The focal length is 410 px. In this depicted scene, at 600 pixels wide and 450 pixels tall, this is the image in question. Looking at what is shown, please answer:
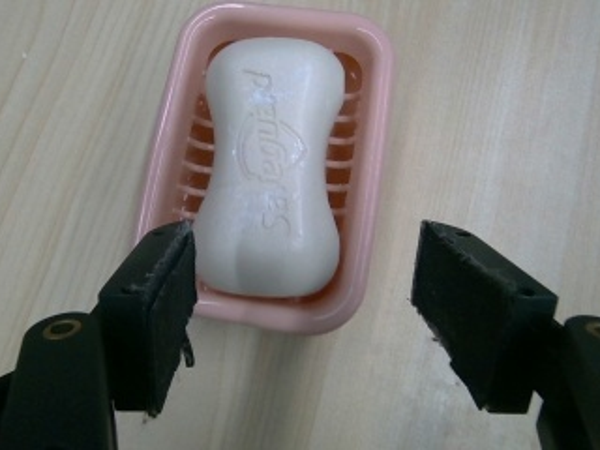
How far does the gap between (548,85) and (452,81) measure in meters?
0.041

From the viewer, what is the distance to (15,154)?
177mm

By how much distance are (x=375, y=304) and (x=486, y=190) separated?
0.068 m

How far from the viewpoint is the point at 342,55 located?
162 mm

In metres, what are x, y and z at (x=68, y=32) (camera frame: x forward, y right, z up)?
(0.187, -0.112, 0.093)

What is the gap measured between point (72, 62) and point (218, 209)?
0.402 feet

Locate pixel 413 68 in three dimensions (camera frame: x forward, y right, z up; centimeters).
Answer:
(18.6, 5.0, 7.0)

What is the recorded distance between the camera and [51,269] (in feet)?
0.557

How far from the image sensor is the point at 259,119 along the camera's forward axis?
132 mm

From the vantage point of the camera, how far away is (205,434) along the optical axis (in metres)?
0.161

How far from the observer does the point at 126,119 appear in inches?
7.11

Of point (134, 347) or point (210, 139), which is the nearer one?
point (134, 347)

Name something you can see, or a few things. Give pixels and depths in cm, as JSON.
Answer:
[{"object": "pink dish", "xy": [374, 141], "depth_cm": 14.7}]

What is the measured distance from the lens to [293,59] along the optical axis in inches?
5.31

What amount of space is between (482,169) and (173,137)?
12.9 centimetres

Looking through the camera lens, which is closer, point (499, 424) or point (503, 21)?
point (499, 424)

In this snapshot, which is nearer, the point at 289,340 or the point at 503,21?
the point at 289,340

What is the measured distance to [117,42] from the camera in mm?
186
